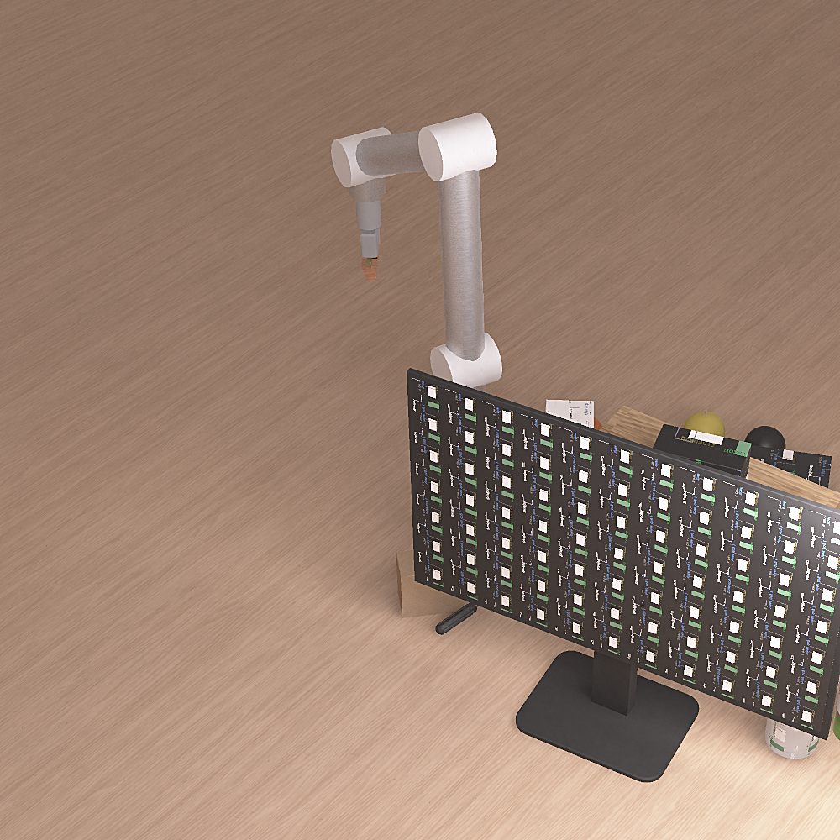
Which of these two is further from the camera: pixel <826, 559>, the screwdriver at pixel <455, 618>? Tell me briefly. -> Looks like the screwdriver at pixel <455, 618>.
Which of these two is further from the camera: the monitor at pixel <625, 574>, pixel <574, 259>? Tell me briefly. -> Looks like pixel <574, 259>.
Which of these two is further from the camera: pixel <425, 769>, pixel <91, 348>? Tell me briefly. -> Looks like pixel <91, 348>.
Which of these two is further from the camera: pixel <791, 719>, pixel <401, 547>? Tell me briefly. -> Looks like pixel <401, 547>.
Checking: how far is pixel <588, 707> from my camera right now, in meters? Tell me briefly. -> 2.44 metres.
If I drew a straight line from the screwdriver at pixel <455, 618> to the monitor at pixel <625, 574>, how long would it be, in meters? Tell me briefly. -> ~0.40 metres
